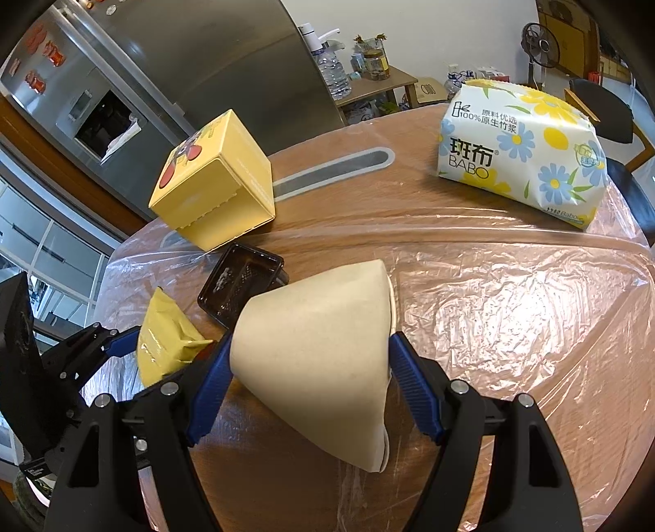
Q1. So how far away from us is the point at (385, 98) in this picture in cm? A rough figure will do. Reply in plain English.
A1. Somewhere near 121 centimeters.

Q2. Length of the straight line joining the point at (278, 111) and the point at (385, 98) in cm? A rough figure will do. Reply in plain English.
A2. It comes to 94 centimeters.

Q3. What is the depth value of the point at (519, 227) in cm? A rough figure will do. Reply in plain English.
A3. It's about 12 centimeters away.

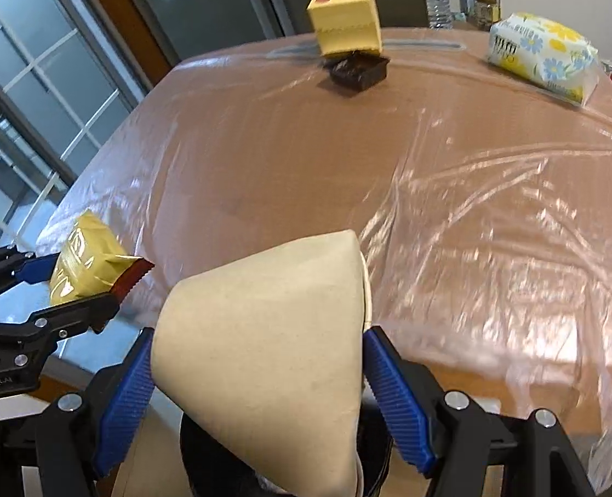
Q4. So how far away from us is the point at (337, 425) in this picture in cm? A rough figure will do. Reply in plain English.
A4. Somewhere near 10 centimeters.

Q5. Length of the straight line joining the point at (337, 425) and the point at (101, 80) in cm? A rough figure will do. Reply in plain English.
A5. It comes to 129 centimeters.

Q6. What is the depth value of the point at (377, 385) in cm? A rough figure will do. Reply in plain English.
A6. It's about 10 centimeters away.

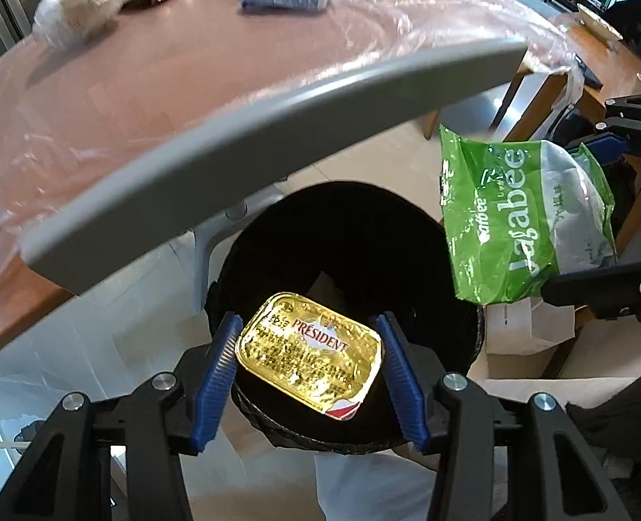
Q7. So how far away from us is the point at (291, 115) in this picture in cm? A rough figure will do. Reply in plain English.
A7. Somewhere near 10 centimeters.

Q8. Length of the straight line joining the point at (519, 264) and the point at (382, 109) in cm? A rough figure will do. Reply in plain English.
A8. It comes to 9 centimeters.

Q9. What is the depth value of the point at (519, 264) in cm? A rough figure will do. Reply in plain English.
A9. It's about 11 centimeters away.

